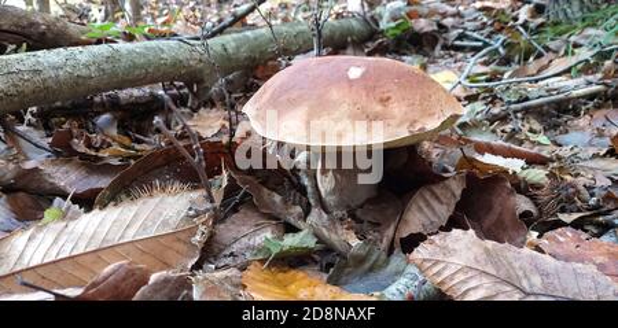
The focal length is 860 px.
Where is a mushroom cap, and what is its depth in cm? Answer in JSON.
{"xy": [350, 103], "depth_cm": 49.7}
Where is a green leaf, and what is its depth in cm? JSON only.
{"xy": [287, 246], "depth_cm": 48.5}
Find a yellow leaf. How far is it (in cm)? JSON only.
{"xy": [291, 286], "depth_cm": 46.8}
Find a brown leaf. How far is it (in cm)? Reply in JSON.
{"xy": [164, 169], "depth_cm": 58.0}
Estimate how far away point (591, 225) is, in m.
0.545
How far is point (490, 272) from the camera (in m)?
0.444
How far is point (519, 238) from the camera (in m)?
0.510
